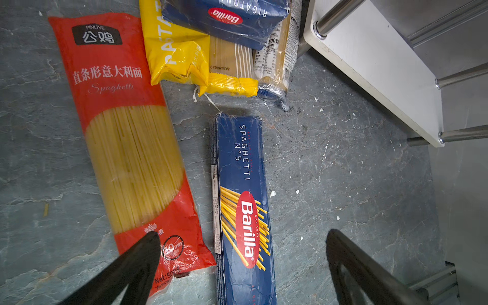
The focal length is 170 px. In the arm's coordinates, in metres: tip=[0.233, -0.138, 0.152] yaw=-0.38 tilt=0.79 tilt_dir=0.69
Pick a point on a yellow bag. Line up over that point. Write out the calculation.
Yellow bag: pixel (177, 46)
Where the gripper would land: (197, 211)
Error right in the picture ~ -0.038 m
Error up in the picture ~ 0.171 m
Picture right, in the arm's axes = (cos(yaw), sin(yaw)) = (cos(-0.38), sin(-0.38)) = (0.929, -0.371)
Picture up, in the arm's axes = (-sin(yaw), cos(yaw)) = (0.371, 0.929)
Move = error right * picture right + error up * picture up = -0.038 * (0.929, -0.371) + 0.171 * (0.371, 0.929) = (0.028, 0.173) m
Target = tip + move = (0.233, -0.138) + (0.028, 0.173) = (0.261, 0.035) m
Length of the move = sqrt(0.028**2 + 0.173**2) = 0.175 m
Lined up before the move (within 0.02 m)? 0.175 >= 0.02, so no
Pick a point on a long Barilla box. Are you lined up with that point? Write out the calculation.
Long Barilla box: pixel (246, 286)
Where the gripper would land: (197, 211)
Error right in the picture ~ 0.057 m
Error up in the picture ~ -0.080 m
Picture right, in the arm's axes = (cos(yaw), sin(yaw)) = (cos(-0.38), sin(-0.38)) = (0.929, -0.371)
Picture up, in the arm's axes = (-sin(yaw), cos(yaw)) = (0.371, 0.929)
Move = error right * picture right + error up * picture up = 0.057 * (0.929, -0.371) + (-0.080) * (0.371, 0.929) = (0.023, -0.095) m
Target = tip + move = (0.233, -0.138) + (0.023, -0.095) = (0.256, -0.233) m
Length of the move = sqrt(0.023**2 + (-0.095)**2) = 0.098 m
Lined up (within 0.02 m)? 0.098 >= 0.02, so no
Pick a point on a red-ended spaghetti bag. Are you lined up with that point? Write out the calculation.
Red-ended spaghetti bag: pixel (121, 106)
Where the gripper would land: (197, 211)
Error right in the picture ~ -0.085 m
Error up in the picture ~ 0.103 m
Picture right, in the arm's axes = (cos(yaw), sin(yaw)) = (cos(-0.38), sin(-0.38)) = (0.929, -0.371)
Picture up, in the arm's axes = (-sin(yaw), cos(yaw)) = (0.371, 0.929)
Move = error right * picture right + error up * picture up = -0.085 * (0.929, -0.371) + 0.103 * (0.371, 0.929) = (-0.041, 0.127) m
Target = tip + move = (0.233, -0.138) + (-0.041, 0.127) = (0.192, -0.011) m
Length of the move = sqrt((-0.041)**2 + 0.127**2) = 0.133 m
Lined up (within 0.02 m)? 0.133 >= 0.02, so no
